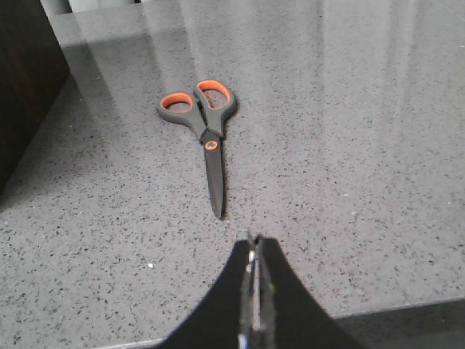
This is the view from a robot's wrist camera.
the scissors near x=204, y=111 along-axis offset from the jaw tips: 0.290 m
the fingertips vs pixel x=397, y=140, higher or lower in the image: lower
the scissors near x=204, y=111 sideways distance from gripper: 0.049 m left
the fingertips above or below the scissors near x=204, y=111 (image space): below
